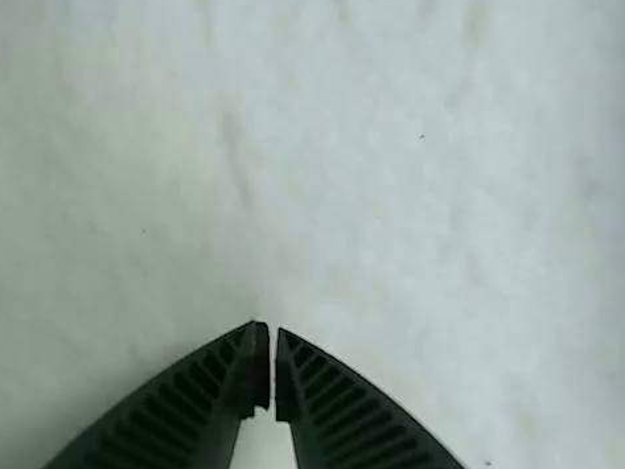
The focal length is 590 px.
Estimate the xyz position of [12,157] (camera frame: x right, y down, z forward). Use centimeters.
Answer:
(-6.8, -1.7, 13.5)

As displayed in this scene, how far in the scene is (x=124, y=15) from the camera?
14.2cm

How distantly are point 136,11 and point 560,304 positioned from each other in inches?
4.76

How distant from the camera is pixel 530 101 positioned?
0.15 m

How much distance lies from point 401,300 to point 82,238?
7.4cm

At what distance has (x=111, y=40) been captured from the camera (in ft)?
0.46

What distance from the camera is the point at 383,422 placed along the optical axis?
95 millimetres

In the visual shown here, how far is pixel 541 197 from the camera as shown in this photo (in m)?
0.14

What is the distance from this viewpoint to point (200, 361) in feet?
0.36

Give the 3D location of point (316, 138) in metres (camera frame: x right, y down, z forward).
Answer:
(0.001, -0.023, 0.141)

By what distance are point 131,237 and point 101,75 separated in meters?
0.04

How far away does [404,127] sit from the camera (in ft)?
0.47

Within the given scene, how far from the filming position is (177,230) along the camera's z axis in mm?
136

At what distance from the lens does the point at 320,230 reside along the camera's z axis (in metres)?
0.14

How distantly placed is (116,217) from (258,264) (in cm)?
3.4

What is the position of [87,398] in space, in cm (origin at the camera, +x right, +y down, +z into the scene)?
(-4.9, 3.6, 12.9)

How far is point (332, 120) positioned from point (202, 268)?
0.05 m

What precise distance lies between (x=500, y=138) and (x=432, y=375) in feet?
0.19
